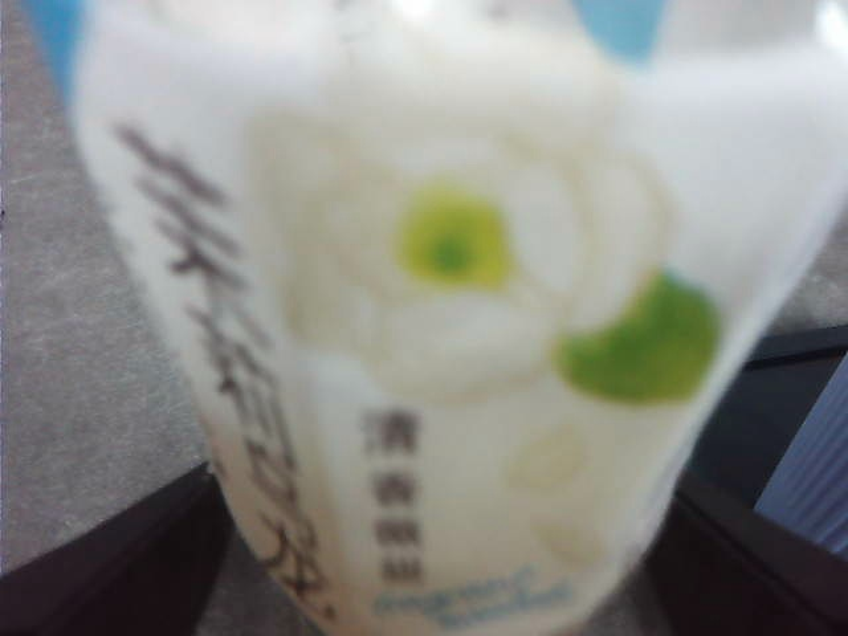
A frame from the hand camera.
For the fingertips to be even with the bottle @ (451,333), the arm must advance 63 mm.
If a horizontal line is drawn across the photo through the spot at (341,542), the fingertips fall above it.
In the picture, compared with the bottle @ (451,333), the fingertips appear lower.
